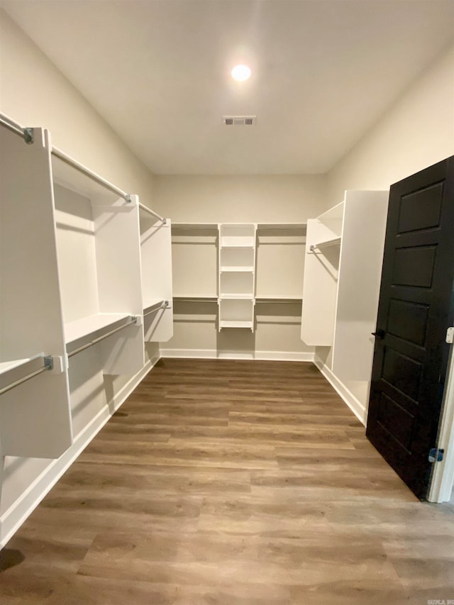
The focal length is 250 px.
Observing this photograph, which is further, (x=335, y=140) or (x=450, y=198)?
(x=335, y=140)

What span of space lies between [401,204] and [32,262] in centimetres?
237

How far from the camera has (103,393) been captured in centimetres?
241

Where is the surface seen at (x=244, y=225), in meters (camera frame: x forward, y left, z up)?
(3.57, -0.25, 1.11)

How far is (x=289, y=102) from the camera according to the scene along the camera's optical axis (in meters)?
2.04

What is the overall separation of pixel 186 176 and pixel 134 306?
246cm

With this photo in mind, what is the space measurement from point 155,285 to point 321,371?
8.61 feet

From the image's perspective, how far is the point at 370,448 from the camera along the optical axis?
212 centimetres

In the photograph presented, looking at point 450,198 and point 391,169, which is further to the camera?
point 391,169

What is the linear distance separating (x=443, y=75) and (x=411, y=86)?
0.30m

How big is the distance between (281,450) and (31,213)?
2326 millimetres

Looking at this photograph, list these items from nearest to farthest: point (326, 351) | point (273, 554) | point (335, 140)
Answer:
point (273, 554), point (335, 140), point (326, 351)

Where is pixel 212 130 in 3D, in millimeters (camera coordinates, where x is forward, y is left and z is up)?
(2469, 144, 1698)

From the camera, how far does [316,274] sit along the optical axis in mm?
3201

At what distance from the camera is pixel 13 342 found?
4.00ft

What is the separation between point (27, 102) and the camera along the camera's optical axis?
1500 mm

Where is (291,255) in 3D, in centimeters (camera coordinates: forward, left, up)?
(383, -100, 72)

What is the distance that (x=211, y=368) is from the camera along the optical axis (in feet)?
12.1

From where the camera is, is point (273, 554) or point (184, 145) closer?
point (273, 554)

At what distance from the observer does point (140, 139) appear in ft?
8.74

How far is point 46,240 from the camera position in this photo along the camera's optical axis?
1.15 m

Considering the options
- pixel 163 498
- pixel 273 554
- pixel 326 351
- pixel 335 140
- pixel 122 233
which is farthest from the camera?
pixel 326 351

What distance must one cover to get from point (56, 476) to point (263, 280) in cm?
321
